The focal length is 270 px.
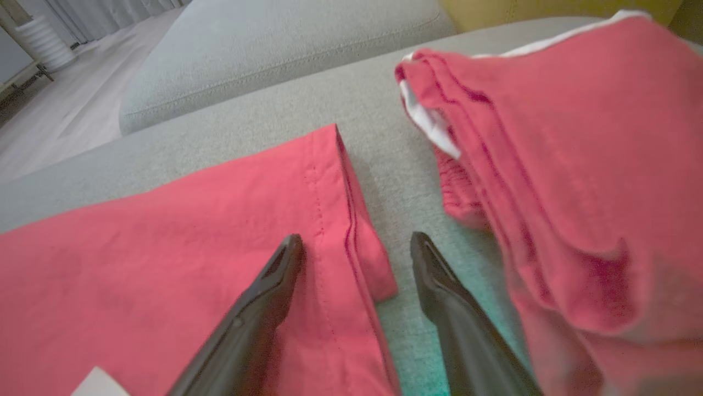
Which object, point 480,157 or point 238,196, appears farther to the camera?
point 238,196

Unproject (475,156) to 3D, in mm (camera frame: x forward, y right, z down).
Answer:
(81, 37, -19)

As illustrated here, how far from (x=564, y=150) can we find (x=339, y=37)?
15.07 inches

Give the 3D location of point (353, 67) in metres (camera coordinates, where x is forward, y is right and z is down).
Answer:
(0.244, 0.002, -0.138)

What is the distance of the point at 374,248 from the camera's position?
0.09m

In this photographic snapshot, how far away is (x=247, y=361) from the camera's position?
0.06 metres

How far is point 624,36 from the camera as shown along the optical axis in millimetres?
114

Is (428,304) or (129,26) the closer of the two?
(428,304)

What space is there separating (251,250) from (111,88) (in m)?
2.11

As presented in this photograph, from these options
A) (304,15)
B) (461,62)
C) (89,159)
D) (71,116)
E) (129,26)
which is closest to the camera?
(461,62)

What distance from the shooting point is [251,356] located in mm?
65

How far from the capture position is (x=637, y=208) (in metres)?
0.06

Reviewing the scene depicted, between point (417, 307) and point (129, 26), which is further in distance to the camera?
point (129, 26)

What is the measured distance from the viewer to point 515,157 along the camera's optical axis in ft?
0.25

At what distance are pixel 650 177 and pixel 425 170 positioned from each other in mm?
78

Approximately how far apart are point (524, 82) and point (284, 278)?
0.11 m

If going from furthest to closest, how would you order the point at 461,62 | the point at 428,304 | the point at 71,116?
the point at 71,116 > the point at 461,62 > the point at 428,304

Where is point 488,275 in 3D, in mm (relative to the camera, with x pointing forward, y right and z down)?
(97, 49, 20)

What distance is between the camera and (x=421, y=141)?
0.483ft

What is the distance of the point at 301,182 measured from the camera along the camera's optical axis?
120 mm

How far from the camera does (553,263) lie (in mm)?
65

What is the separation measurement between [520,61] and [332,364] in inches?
5.82

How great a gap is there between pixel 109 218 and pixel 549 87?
201mm
